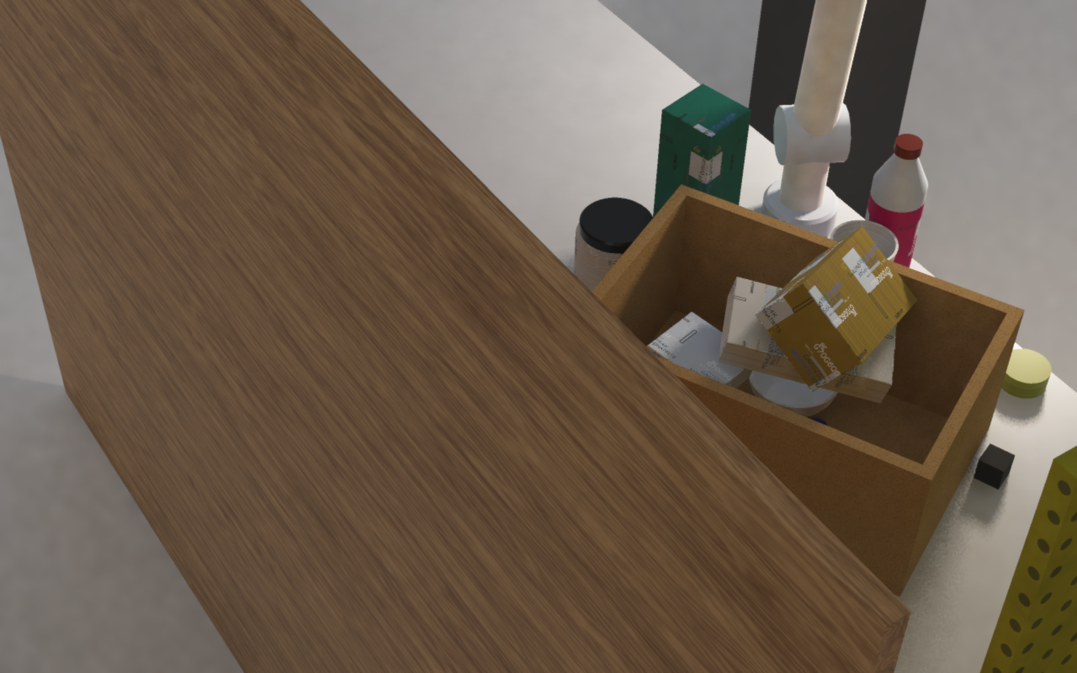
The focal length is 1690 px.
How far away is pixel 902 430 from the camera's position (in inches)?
70.03

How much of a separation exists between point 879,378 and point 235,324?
0.738 m

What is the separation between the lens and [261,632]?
2.448 m

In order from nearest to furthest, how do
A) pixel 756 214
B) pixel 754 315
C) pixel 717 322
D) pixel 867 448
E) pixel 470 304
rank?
pixel 470 304
pixel 867 448
pixel 754 315
pixel 756 214
pixel 717 322

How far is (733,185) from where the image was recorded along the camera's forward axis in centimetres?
191.1

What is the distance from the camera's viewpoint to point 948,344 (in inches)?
68.10

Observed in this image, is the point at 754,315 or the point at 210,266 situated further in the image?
the point at 210,266

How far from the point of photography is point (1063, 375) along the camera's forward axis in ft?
10.464

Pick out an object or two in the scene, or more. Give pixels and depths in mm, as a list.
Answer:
- box [837, 309]: 1602 mm
- cylinder [1026, 373]: 1814 mm

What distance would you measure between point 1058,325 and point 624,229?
172.2cm

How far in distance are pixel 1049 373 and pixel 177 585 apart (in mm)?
1558

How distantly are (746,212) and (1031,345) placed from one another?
5.426 feet

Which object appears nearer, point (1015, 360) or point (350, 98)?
point (350, 98)

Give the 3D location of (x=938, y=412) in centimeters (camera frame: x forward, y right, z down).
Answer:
(179.5, 42.6, 8.1)

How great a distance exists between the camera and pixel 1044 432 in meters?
1.784

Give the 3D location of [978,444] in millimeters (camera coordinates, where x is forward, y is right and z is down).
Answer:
(1749, 456, 112)

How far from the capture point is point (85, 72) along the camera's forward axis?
2.074 metres

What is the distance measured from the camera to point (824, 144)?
6.260 ft
